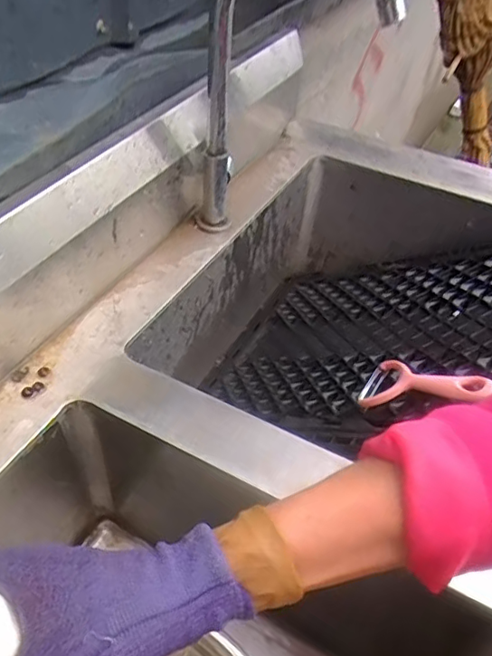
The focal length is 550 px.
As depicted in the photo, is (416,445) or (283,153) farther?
(283,153)

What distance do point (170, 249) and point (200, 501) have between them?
0.30 meters

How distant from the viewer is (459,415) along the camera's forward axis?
0.30m

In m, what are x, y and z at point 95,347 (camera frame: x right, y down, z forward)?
(-0.152, 0.019, 0.547)

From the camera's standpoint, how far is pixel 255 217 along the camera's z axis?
0.74 meters

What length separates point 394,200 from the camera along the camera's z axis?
888 mm

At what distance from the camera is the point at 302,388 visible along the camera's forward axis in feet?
2.24

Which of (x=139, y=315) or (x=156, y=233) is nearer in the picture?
(x=139, y=315)

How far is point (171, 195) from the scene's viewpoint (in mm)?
671

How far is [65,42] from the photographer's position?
22.81 inches

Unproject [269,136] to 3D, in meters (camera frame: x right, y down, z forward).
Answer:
(0.033, -0.291, 0.893)

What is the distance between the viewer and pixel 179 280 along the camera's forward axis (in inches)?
24.71

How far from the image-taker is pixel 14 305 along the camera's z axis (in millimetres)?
489

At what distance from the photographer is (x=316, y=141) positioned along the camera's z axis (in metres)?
0.86

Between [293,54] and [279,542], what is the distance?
2.383 feet

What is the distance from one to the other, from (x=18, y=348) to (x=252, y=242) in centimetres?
36.4

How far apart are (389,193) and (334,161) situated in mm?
99

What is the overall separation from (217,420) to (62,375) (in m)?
0.16

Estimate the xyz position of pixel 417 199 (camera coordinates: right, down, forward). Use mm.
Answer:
(253, -188, 876)

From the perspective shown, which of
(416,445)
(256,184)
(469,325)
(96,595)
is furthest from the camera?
(256,184)

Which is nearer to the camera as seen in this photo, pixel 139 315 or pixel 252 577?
pixel 252 577

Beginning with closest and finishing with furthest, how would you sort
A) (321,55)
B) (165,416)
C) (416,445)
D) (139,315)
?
(416,445) → (165,416) → (139,315) → (321,55)

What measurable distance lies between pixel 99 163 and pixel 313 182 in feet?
1.32
